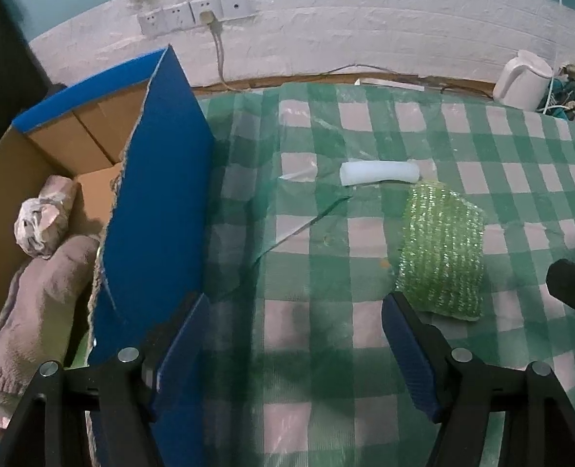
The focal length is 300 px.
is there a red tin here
No
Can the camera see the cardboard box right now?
Yes
